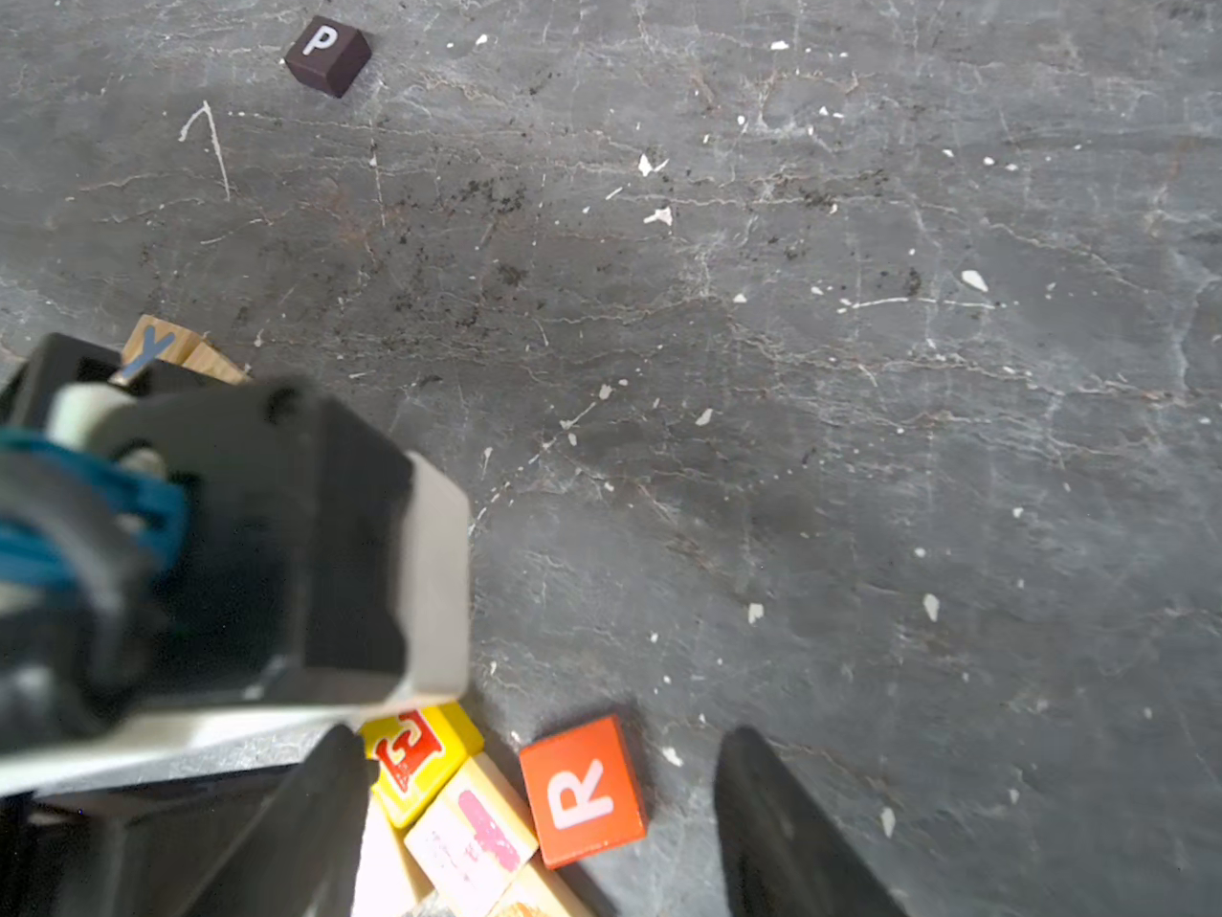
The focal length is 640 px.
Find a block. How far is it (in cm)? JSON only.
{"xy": [578, 771], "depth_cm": 18.5}
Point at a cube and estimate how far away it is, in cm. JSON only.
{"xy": [419, 747], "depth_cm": 19.3}
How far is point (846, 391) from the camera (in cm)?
21.7
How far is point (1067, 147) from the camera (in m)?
0.229
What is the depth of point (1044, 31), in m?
0.247
